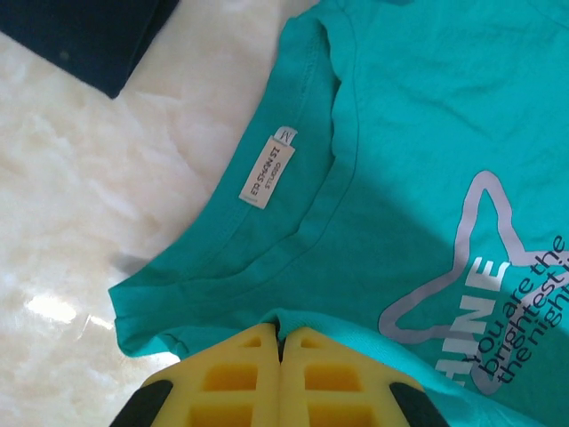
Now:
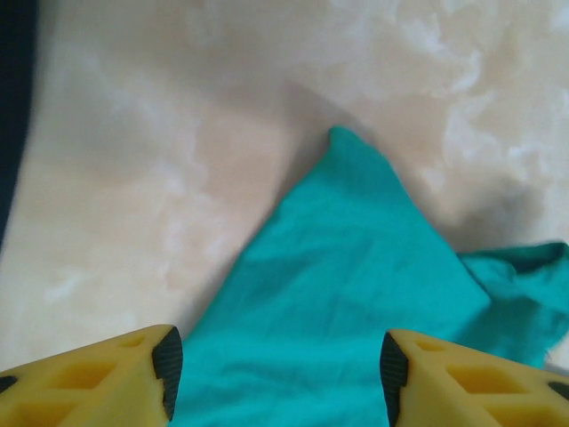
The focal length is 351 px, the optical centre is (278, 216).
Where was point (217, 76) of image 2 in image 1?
out of view
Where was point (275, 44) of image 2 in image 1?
out of view
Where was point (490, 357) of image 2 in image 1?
on the gripper
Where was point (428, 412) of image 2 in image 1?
on the gripper
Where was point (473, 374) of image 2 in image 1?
on the gripper
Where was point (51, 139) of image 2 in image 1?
out of view
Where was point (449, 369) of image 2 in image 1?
on the gripper
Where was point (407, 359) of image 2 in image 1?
on the gripper
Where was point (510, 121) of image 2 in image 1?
out of view
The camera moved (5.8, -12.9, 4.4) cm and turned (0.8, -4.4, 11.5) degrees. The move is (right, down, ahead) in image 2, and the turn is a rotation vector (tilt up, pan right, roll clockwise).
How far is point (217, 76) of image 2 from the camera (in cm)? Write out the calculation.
In image 1: out of view, so can't triangulate
Depth ≈ 13.9 cm
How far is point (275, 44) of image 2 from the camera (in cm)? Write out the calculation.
In image 1: out of view, so can't triangulate
Depth ≈ 14.2 cm
